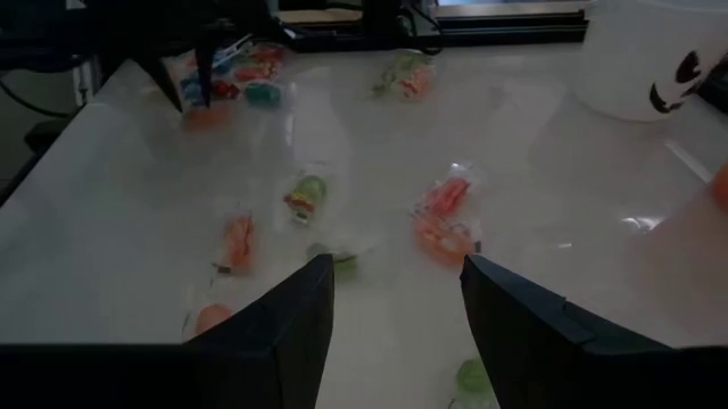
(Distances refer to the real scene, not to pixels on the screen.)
Question: What is the Euclidean distance between pixel (481, 63) and pixel (686, 142)?
Answer: about 24.9 centimeters

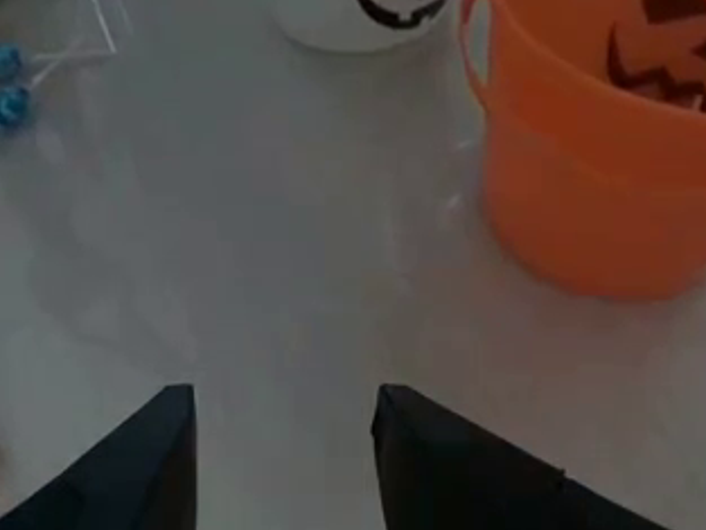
Question: What is the Euclidean distance between pixel (490, 159) and pixel (506, 467)?
Answer: about 25.3 centimeters

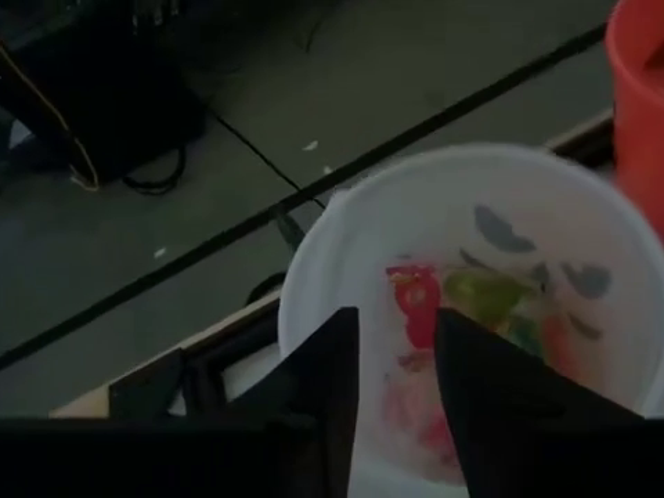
Question: What is the Euclidean distance between pixel (490, 80) and pixel (139, 168)?
Answer: about 159.4 centimeters

